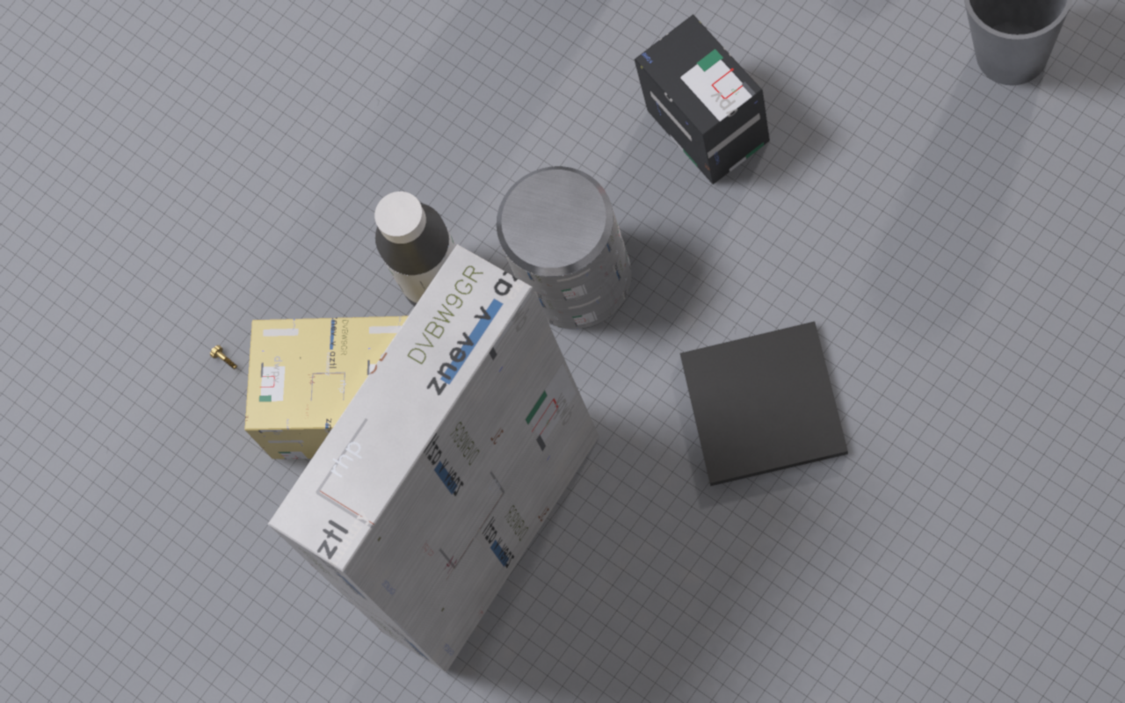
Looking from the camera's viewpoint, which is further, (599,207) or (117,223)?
(117,223)

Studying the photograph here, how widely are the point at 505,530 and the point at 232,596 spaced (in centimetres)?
20.4

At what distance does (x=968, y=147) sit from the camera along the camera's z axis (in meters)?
1.538

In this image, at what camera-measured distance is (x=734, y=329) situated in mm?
1521

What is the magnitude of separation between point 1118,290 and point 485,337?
47.6 cm

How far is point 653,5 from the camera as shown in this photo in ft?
5.262

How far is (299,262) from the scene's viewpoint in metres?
1.580

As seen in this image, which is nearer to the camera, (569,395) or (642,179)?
(569,395)

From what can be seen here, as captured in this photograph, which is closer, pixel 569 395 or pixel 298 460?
pixel 569 395

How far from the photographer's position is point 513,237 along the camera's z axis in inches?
56.85

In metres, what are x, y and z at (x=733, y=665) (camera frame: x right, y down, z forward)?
(0.107, 0.197, 1.451)

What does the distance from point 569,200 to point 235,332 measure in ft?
0.887

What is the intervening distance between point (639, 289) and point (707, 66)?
15.6 cm

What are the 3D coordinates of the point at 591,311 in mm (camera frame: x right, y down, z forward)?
(19, -26, 1506)

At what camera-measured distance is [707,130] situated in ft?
4.849

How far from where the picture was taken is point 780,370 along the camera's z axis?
4.919ft

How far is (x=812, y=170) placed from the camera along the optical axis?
1.549 meters

